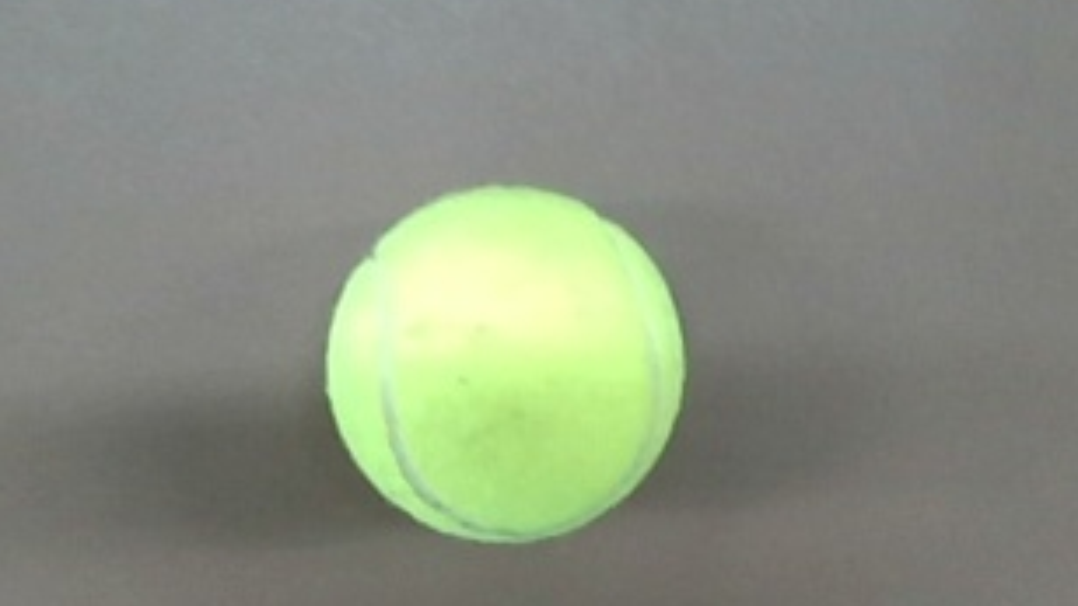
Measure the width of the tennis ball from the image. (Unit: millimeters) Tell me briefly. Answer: The real width of the tennis ball is roughly 63 mm.
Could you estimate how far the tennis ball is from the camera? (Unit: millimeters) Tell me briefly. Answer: The estimated depth of the tennis ball from the camera is 225 mm.
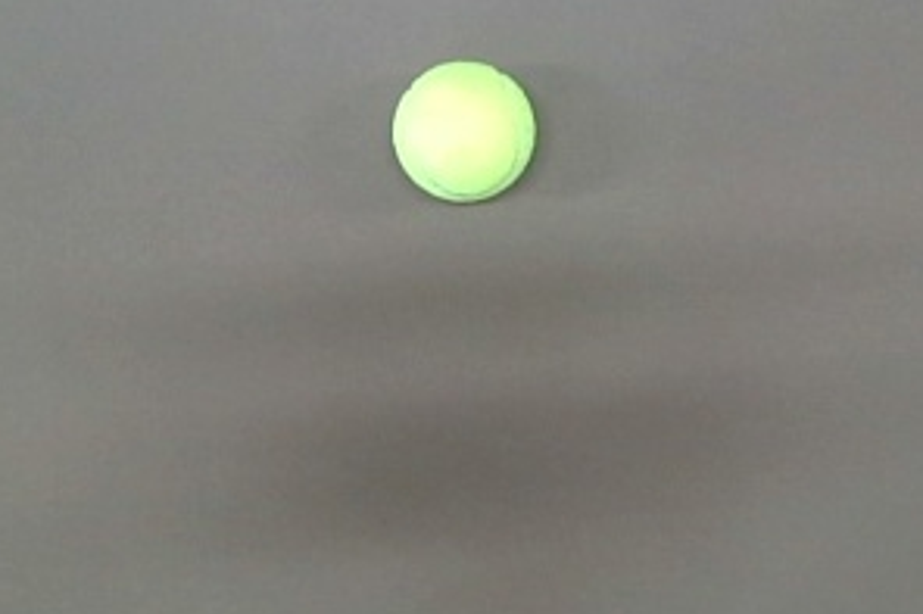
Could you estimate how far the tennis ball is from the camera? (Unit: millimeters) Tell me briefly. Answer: The estimated depth of the tennis ball from the camera is 543 mm.
